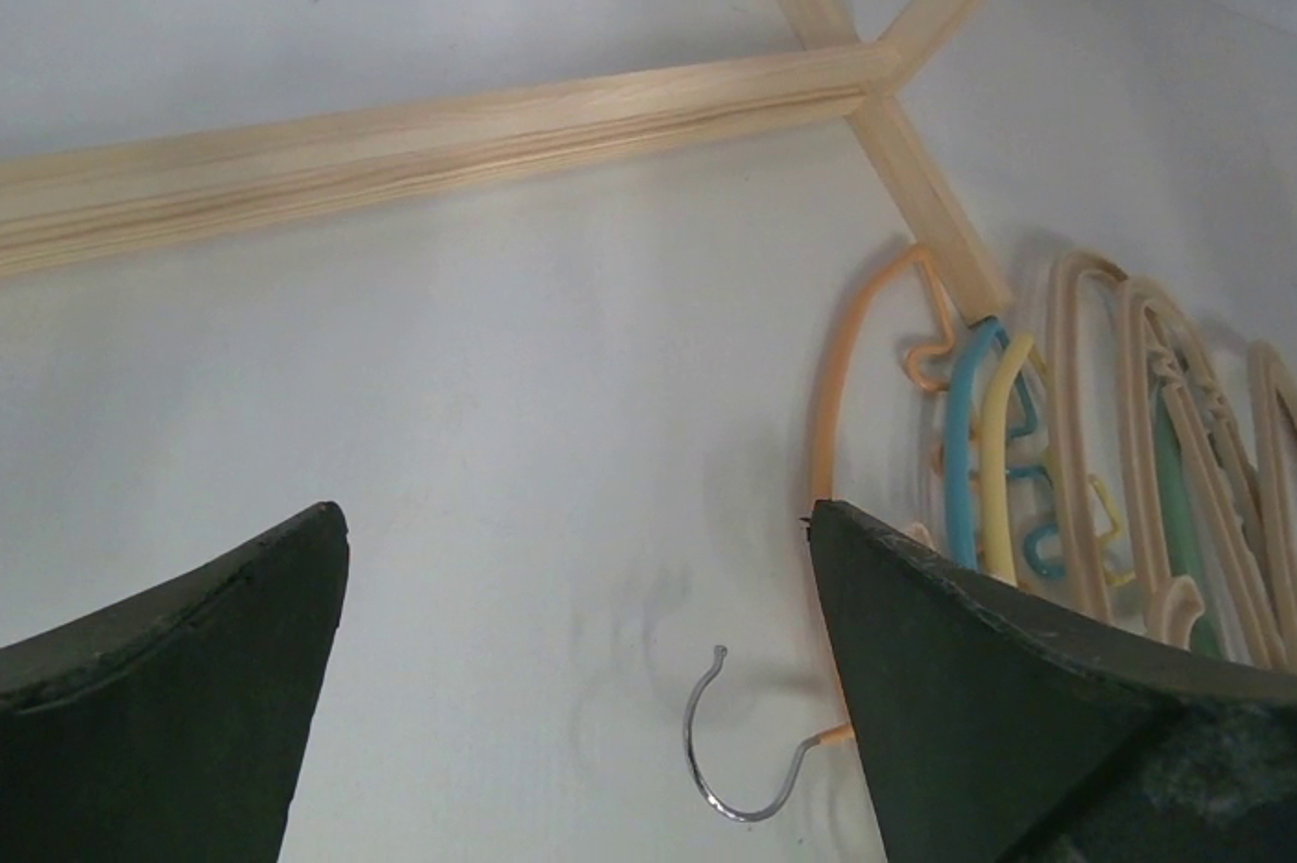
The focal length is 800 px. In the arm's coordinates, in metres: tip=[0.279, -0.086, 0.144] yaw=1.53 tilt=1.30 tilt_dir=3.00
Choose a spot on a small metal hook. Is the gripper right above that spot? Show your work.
Small metal hook: at (692, 736)
Going straight down, the gripper lands at: (447, 625)
Offset right in the image ≈ 0.089 m
Offset up in the image ≈ -0.034 m
Image right, in the arm's axes = (cos(yaw), sin(yaw)) = (cos(1.53), sin(1.53)) = (0.041, 0.999)
Image up, in the arm's axes = (-sin(yaw), cos(yaw)) = (-0.999, 0.041)
Move = offset right × image right + offset up × image up = 0.089 × (0.041, 0.999) + (-0.034) × (-0.999, 0.041) = (0.038, 0.088) m
New position = tip + move = (0.279, -0.086) + (0.038, 0.088) = (0.317, 0.002) m
Distance to move = √(0.038² + 0.088²) = 0.096 m
Lined up (within 0.02 m)? 0.096 ≥ 0.02, so no
